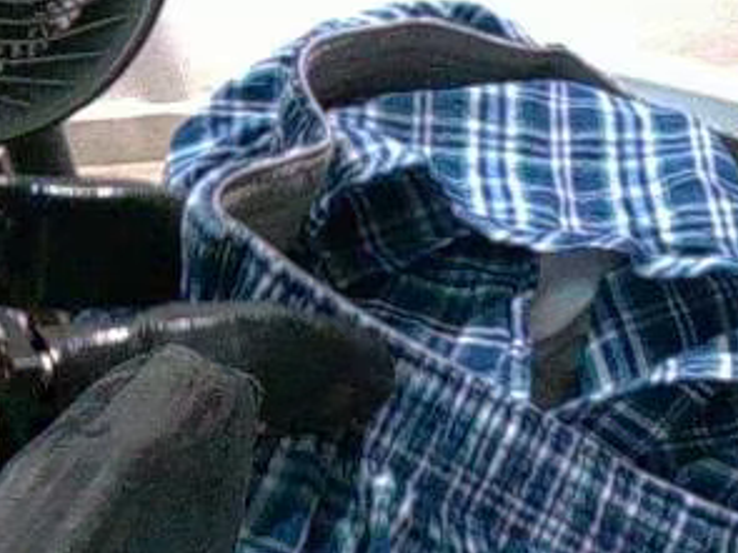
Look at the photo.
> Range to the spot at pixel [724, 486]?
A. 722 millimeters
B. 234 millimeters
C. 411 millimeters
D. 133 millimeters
B. 234 millimeters
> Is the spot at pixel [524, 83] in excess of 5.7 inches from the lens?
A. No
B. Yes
B. Yes
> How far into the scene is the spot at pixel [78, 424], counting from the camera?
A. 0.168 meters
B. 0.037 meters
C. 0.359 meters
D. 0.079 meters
D. 0.079 meters
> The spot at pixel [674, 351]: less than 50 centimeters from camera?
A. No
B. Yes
B. Yes
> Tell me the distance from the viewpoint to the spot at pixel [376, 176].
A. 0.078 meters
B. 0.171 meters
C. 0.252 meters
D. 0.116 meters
C. 0.252 meters
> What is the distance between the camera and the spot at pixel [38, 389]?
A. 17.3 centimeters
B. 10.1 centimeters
A. 17.3 centimeters
